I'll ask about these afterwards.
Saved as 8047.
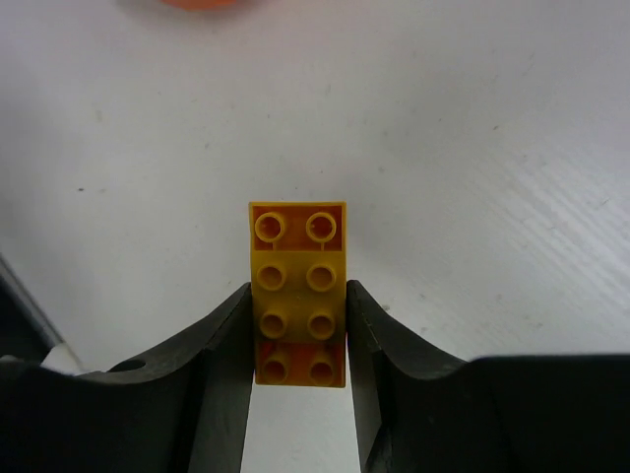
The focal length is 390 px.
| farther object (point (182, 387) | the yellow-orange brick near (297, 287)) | The yellow-orange brick near (297, 287). |
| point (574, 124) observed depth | 19 centimetres. |
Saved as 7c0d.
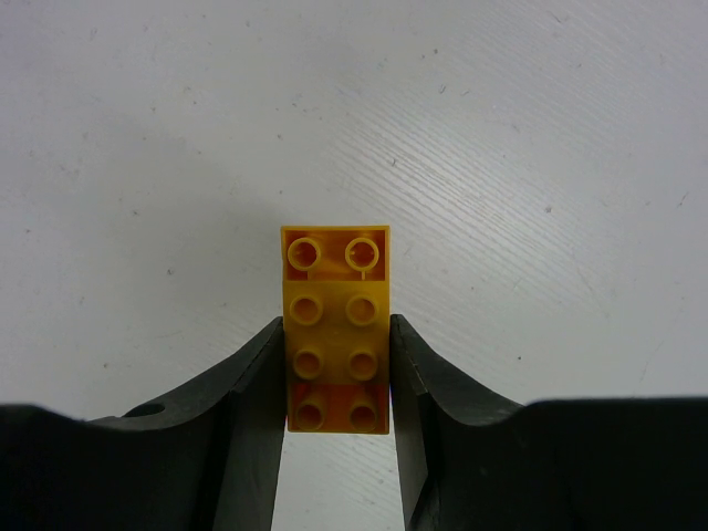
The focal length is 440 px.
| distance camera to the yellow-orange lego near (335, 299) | 13 centimetres. |
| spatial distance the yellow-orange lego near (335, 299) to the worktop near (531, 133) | 16 centimetres. |
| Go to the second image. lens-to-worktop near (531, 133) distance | 23 centimetres. |
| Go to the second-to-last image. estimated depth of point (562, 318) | 19 centimetres. |
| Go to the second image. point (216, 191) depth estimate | 23 centimetres. |
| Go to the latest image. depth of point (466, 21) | 22 centimetres. |
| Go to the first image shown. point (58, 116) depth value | 28 centimetres. |
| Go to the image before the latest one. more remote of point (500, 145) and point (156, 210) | Point (156, 210). |
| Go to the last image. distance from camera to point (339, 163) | 23 centimetres. |
